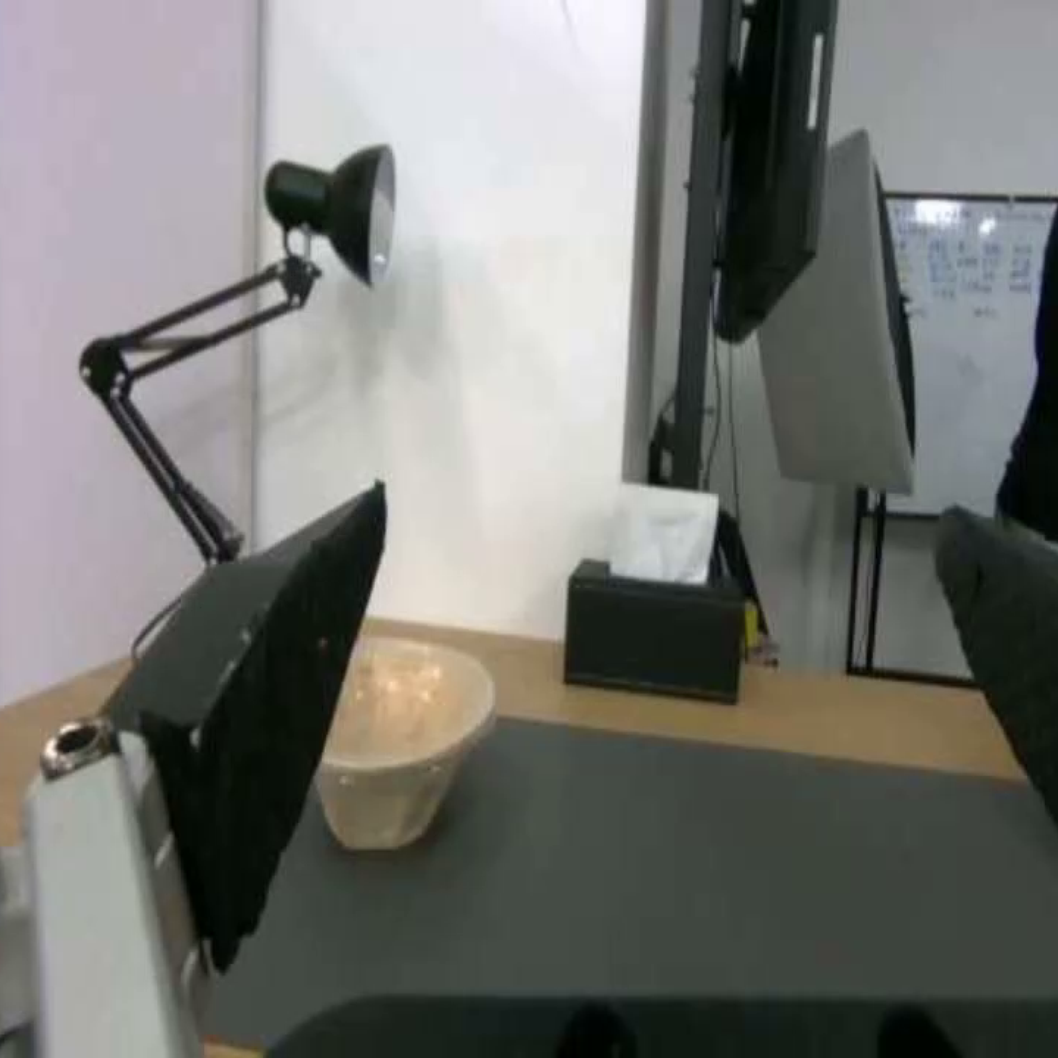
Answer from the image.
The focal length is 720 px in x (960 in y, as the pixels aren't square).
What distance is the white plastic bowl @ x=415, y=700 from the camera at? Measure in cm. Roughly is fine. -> The white plastic bowl @ x=415, y=700 sits about 59 cm away.
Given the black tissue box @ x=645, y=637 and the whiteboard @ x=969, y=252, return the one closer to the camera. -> The black tissue box is closest.
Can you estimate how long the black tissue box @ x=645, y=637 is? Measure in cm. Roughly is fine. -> Around 19 cm, longest side.
